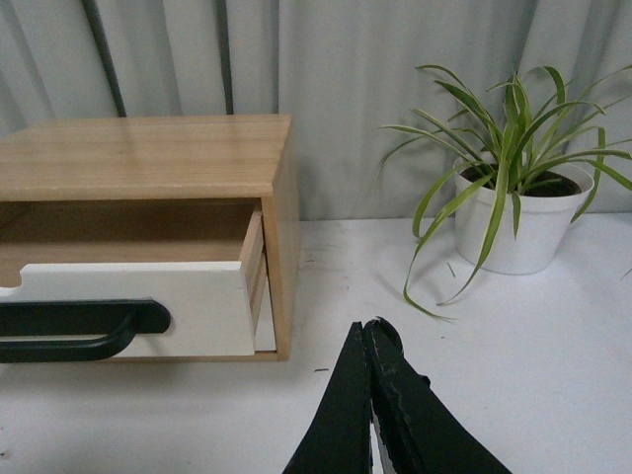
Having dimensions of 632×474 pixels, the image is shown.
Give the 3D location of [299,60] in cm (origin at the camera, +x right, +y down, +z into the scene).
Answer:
(-2.4, -26.0, 56.1)

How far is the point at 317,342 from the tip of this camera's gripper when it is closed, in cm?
37.9

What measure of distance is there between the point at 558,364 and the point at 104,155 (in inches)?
21.19

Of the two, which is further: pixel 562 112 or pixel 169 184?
pixel 562 112

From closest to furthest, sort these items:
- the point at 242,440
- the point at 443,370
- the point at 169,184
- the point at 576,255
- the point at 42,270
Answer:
the point at 42,270 < the point at 169,184 < the point at 242,440 < the point at 443,370 < the point at 576,255

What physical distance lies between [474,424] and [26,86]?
0.719 meters

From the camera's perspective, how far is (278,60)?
553mm

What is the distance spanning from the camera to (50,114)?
581mm

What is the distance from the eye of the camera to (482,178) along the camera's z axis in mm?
521

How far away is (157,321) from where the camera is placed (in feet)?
0.859

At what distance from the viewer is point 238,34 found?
530mm

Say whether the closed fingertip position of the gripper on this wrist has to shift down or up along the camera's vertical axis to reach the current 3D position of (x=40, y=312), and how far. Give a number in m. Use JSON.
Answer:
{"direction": "down", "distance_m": 0.024}

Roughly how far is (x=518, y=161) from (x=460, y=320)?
0.236 m

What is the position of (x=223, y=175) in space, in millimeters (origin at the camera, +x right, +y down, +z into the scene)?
(-81, -58, 345)

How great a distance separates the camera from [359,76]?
0.581m

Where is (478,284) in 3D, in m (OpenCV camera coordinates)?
(0.231, 0.061, 0.558)

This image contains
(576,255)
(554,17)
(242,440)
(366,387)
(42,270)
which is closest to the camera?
(366,387)

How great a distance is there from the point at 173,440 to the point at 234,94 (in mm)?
458

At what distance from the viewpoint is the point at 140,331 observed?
26.4cm

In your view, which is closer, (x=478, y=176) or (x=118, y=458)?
(x=118, y=458)

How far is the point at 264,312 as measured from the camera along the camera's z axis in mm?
398

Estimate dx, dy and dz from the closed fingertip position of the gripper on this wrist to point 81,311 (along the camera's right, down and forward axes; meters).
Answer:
(-0.161, 0.023, 0.154)

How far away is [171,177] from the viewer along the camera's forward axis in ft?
1.121

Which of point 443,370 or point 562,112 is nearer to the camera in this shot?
point 443,370

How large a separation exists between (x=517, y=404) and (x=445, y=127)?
0.394 meters

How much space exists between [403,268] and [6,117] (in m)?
0.635

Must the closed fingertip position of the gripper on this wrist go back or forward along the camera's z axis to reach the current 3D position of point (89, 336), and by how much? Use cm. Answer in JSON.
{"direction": "forward", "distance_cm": 16.4}
